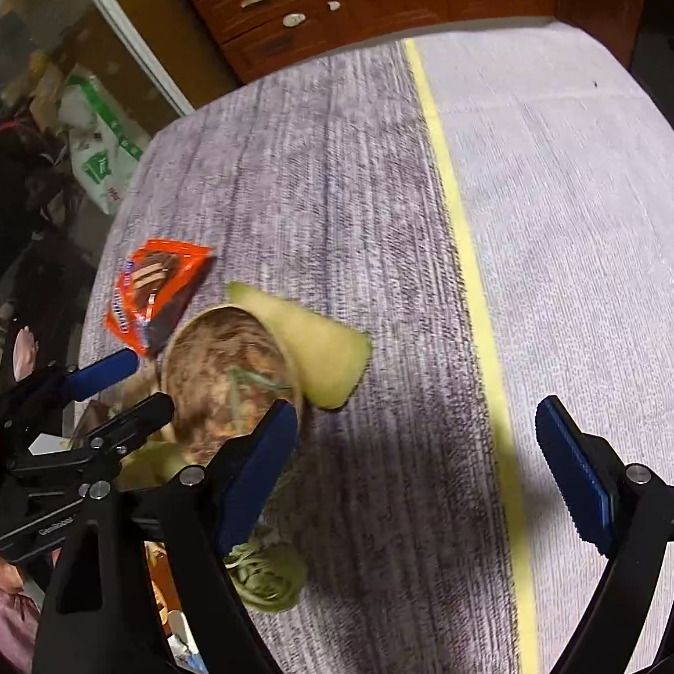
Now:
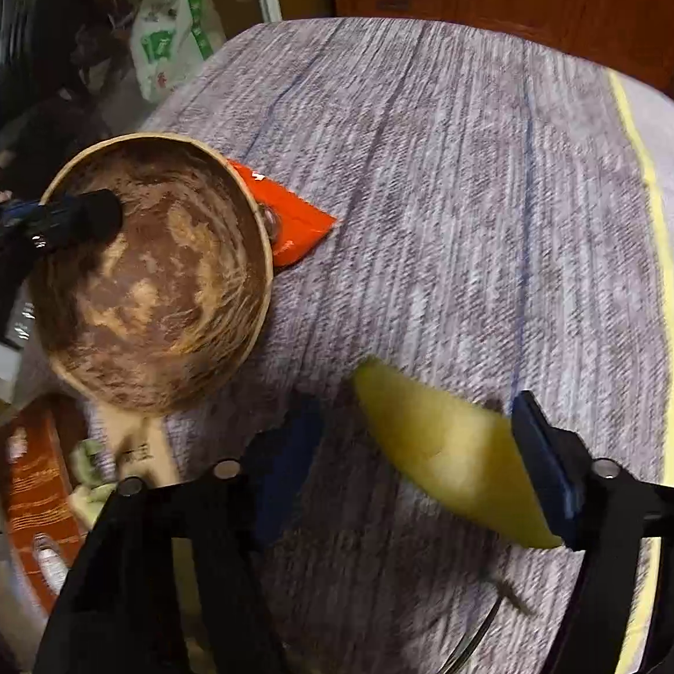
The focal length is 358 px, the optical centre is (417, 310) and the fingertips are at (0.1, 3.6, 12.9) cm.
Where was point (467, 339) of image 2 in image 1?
[294, 279]
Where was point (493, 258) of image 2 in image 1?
[305, 227]
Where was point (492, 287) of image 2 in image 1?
[305, 243]
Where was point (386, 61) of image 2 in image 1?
[237, 127]
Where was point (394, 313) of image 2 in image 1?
[255, 282]
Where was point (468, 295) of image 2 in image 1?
[291, 254]
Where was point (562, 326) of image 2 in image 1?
[352, 247]
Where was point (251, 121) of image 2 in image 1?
[167, 209]
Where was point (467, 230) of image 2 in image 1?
[286, 218]
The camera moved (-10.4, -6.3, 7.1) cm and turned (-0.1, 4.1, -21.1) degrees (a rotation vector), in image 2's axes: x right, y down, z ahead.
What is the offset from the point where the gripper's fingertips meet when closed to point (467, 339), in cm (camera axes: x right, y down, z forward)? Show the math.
Match in image 1: (294, 279)
Lens distortion: small
Corrected for the turn = (294, 279) rotated by (0.1, -4.1, 21.1) degrees = (285, 230)
Disparity in x = 285 - 467 = -182 px
Pixels from centre = 285 - 417 = -132 px
Depth = (focal length × move right - pixels from centre × move ahead) / disparity = (358 × (-10.4) - (-132) × 7.1) / (-182) = (-3723.2 - (-937.2)) / (-182) = -2786 / (-182) = 15.3 cm
Right of the camera = (x - centre x) × depth / focal length = (467 - 417) × 15.3 / 358 = 2.1 cm
Down from the camera = (y - centre y) × depth / focal length = (339 - 310) × 15.3 / 358 = 1.2 cm
Offset = (right, down, depth) - fingertips = (2.1, 1.2, 15.3) - (0.1, 3.6, 12.9) = (2.0, -2.4, 2.4) cm
If I closed now, would that point be between the fingertips? no
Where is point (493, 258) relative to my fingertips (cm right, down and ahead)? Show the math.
Match in image 1: (305, 227)
Lens distortion: small
Corrected for the turn = (305, 227) rotated by (0.1, -4.1, 21.1) degrees = (316, 184)
Disparity in x = 316 - 493 = -177 px
Pixels from centre = 316 - 417 = -101 px
Depth = (focal length × move right - pixels from centre × move ahead) / disparity = (358 × (-10.4) - (-101) × 7.1) / (-177) = (-3723.2 - (-717.1)) / (-177) = -3006.1 / (-177) = 17.0 cm
Right of the camera = (x - centre x) × depth / focal length = (493 - 417) × 17.0 / 358 = 3.6 cm
Down from the camera = (y - centre y) × depth / focal length = (258 - 310) × 17.0 / 358 = -2.5 cm
Offset = (right, down, depth) - fingertips = (3.6, -2.5, 17.0) - (0.1, 3.6, 12.9) = (3.5, -6.1, 4.1) cm
If I closed now, would that point be between the fingertips? no
